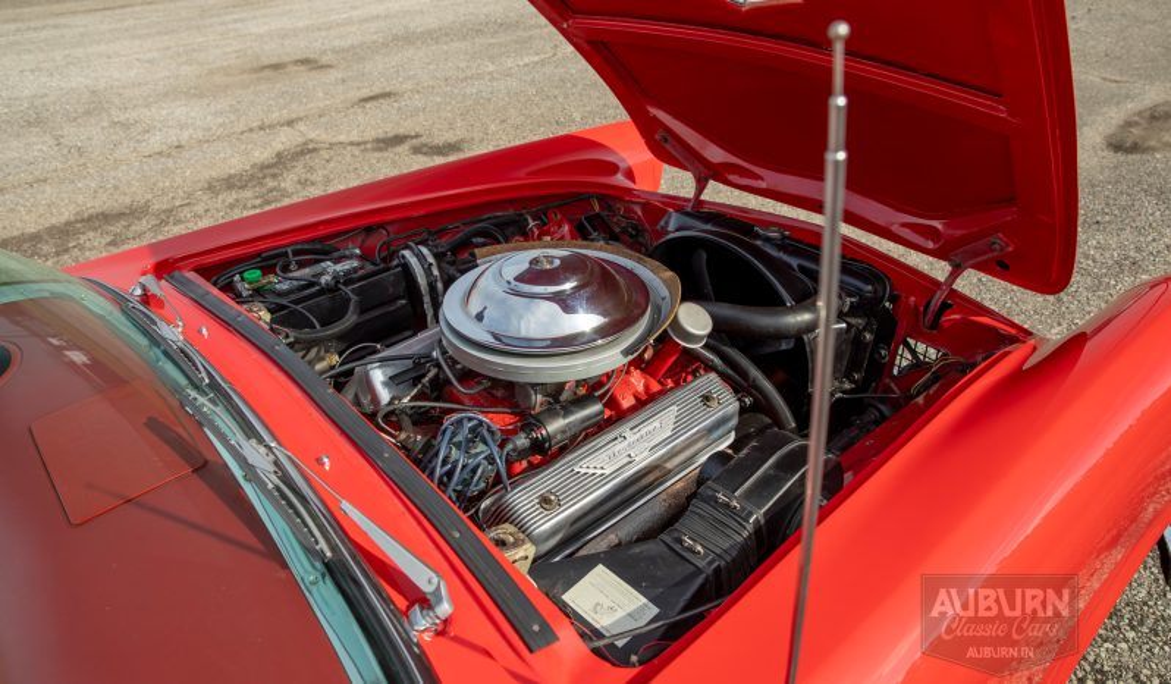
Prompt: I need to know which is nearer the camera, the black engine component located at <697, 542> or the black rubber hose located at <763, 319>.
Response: the black engine component

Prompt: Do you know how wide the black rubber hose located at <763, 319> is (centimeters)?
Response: I'd put it at 6 cm.

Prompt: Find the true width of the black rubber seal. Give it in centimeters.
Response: Somewhere near 3 cm.

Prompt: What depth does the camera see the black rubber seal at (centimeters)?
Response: About 139 cm.

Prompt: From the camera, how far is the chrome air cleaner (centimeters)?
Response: It's about 166 cm away.

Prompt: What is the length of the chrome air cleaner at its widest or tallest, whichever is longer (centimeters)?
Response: close to 41 cm

